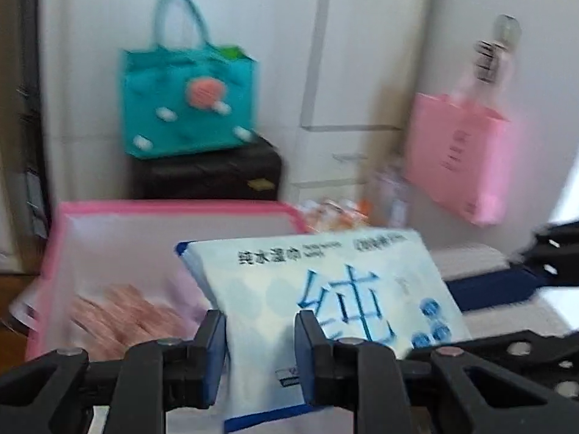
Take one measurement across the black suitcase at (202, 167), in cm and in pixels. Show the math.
Physical size ≈ 35.0 cm
Endpoints: (130, 167), (282, 168)
Apparent size = √((282 − 130)² + (168 − 167)²) = 152 px
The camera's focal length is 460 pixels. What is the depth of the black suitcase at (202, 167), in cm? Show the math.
Distance = focal length × physical size / apparent size = 460 × 35.0 / 152 = 105.9 cm
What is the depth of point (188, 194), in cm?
100.2
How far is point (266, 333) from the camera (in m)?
0.165
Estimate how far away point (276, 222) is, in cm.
40.7
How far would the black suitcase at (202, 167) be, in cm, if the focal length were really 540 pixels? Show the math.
Distance = focal length × physical size / apparent size = 540 × 35.0 / 152 = 124.3 cm
